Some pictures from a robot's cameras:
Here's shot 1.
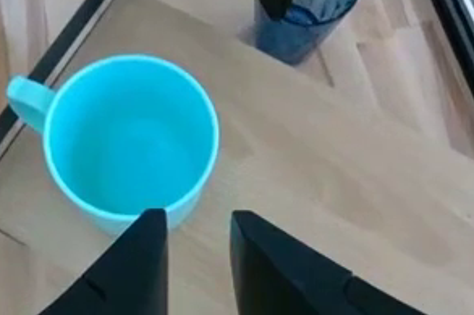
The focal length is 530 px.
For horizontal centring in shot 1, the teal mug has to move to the right.
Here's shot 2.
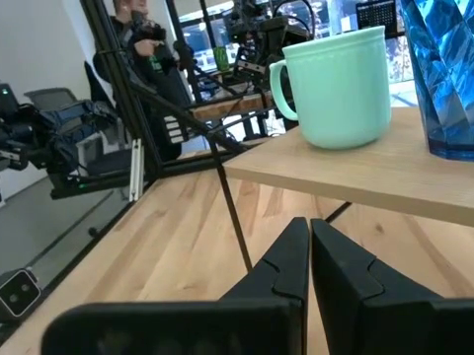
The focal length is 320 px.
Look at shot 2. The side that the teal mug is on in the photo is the right.
